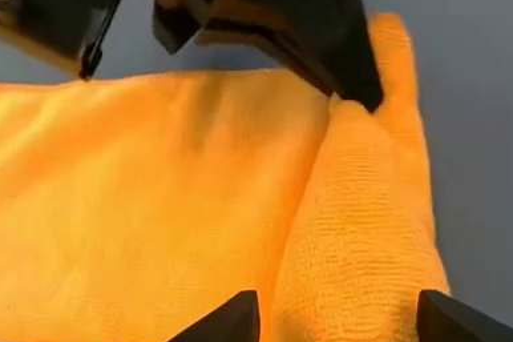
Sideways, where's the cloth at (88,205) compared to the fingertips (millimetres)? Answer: 108 millimetres to the left
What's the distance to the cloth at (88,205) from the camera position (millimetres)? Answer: 199 millimetres
